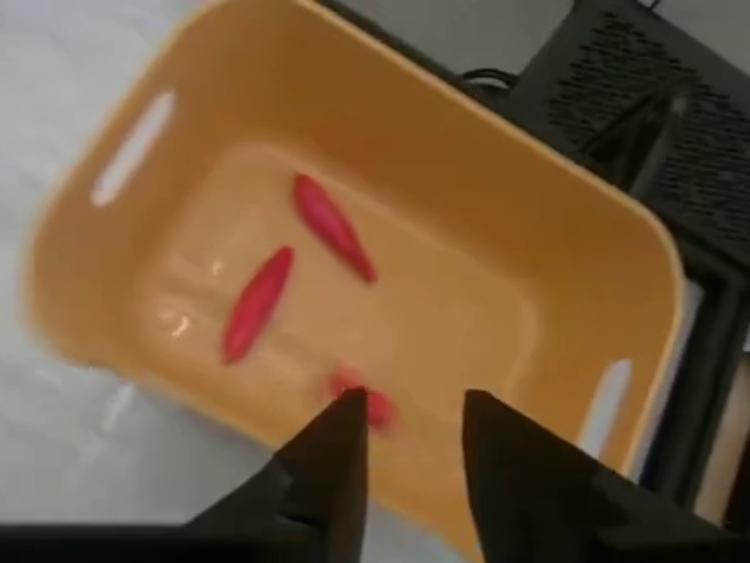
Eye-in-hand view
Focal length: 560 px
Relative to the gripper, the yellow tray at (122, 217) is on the left.
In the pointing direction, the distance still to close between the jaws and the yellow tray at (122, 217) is 10.7 centimeters.
